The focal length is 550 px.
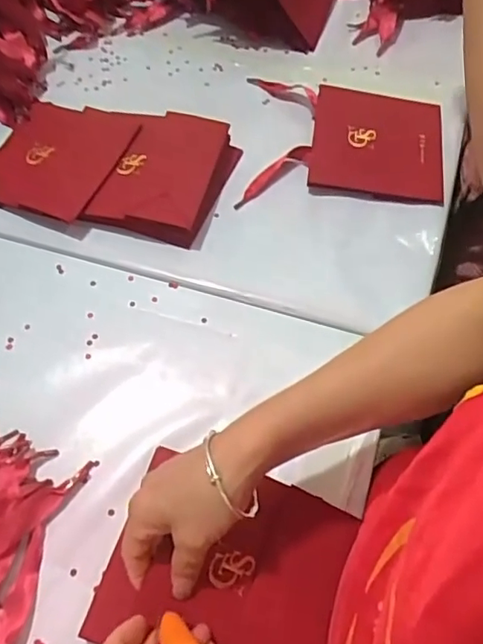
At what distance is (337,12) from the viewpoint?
27.91 inches

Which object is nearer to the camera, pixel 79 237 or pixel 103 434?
pixel 103 434

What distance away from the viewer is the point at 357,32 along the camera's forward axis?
691mm

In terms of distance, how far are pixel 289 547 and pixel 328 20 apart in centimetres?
63.6

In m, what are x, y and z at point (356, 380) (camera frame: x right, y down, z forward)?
(0.070, 0.036, 0.333)

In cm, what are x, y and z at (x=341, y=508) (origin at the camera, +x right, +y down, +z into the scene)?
(7.8, 14.5, 42.8)

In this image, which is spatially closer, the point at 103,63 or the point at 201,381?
the point at 201,381

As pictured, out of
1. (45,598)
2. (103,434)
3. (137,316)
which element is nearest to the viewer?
(45,598)

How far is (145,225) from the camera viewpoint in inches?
21.18

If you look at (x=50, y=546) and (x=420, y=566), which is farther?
(x=50, y=546)

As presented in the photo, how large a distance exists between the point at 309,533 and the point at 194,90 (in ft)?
1.655

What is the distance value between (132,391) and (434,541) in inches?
12.51

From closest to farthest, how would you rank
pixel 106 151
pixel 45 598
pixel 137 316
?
1. pixel 45 598
2. pixel 137 316
3. pixel 106 151

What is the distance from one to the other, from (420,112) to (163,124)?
28.3cm

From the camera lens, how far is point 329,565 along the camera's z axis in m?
0.396

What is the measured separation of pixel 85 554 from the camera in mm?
426

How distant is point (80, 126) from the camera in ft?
1.978

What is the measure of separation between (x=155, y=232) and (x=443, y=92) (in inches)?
15.69

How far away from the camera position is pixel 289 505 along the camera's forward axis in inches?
16.19

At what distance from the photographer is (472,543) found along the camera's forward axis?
0.634 feet

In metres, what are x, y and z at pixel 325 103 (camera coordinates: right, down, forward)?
(0.096, -0.248, 0.621)

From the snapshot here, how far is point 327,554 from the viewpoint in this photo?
1.308ft

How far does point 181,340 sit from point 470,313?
0.265 m
